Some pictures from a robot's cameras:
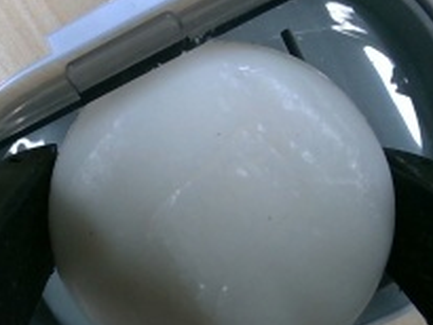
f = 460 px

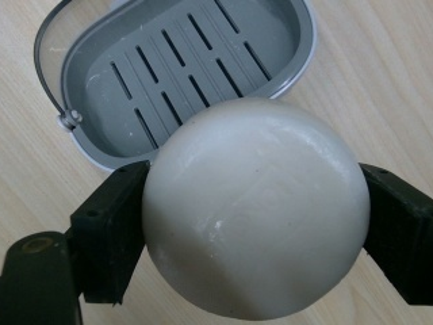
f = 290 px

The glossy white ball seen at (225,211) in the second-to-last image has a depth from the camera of 77 millimeters.
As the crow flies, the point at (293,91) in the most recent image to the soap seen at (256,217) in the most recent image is 132 millimeters.
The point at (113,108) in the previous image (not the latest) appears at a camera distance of 77 millimeters.
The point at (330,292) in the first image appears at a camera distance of 83 millimeters.
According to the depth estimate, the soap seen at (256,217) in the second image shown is 77 millimeters from the camera.
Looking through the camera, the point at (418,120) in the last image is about 193 millimeters away.
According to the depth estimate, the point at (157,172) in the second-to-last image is 76 millimeters from the camera.
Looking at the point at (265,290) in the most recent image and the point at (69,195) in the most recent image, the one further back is the point at (69,195) in the most recent image.
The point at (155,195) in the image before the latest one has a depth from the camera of 76 millimeters.
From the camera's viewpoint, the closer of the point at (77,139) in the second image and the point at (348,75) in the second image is the point at (77,139) in the second image.
